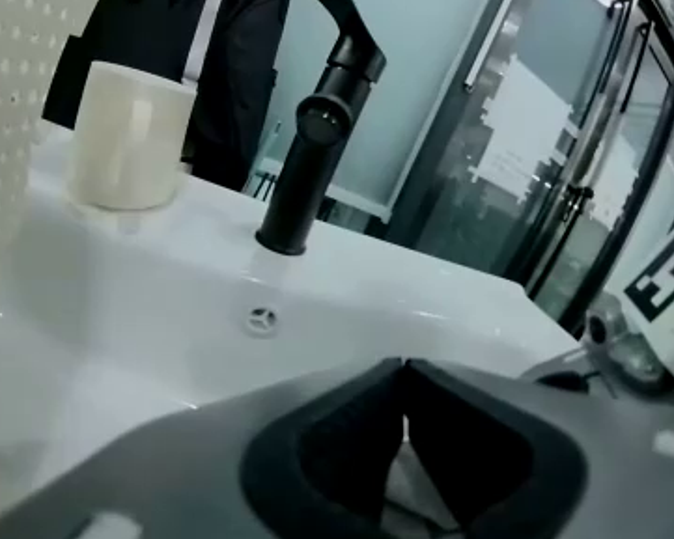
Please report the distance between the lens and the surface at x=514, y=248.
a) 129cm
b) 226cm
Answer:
a)
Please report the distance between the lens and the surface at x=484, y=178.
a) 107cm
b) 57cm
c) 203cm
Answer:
a)
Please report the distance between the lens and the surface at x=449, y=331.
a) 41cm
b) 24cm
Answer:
b)
